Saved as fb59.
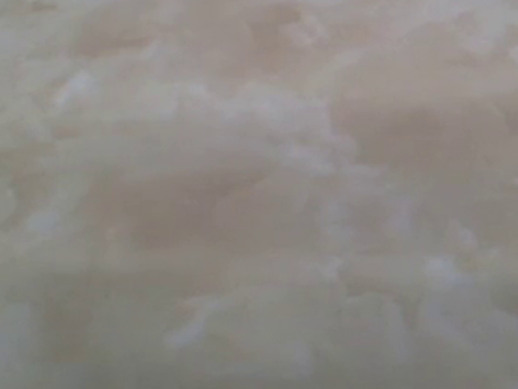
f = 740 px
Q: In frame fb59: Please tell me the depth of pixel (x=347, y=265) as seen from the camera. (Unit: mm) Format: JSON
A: {"result_mm": 194}
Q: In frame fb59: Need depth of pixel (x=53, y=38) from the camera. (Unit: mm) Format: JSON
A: {"result_mm": 274}
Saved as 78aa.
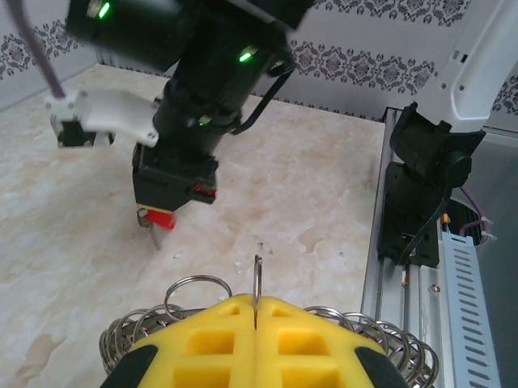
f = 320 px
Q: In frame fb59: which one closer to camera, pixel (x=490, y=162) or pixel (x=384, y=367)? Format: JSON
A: {"result": "pixel (x=384, y=367)"}
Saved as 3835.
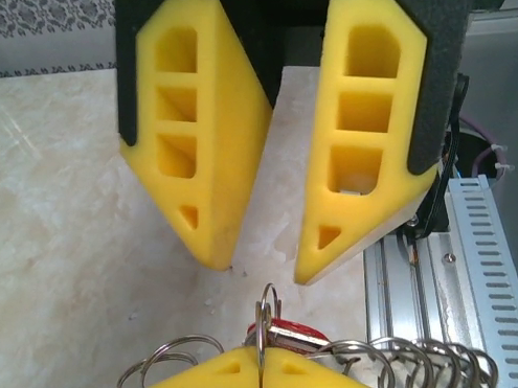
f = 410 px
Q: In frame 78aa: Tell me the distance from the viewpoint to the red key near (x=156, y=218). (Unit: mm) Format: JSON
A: {"result_mm": 333}
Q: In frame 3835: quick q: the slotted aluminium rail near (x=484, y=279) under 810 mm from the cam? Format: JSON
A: {"result": true}
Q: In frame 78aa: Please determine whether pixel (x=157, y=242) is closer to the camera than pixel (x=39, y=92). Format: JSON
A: {"result": true}
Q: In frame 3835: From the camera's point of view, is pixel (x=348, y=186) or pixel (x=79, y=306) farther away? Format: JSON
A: {"result": "pixel (x=79, y=306)"}
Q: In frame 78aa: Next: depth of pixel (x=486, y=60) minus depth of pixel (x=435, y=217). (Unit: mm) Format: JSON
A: {"result_mm": -109}
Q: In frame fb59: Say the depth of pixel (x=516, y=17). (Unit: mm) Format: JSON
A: {"result_mm": 244}
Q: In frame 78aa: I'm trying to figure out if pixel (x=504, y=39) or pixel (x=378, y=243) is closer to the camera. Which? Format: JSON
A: {"result": "pixel (x=504, y=39)"}
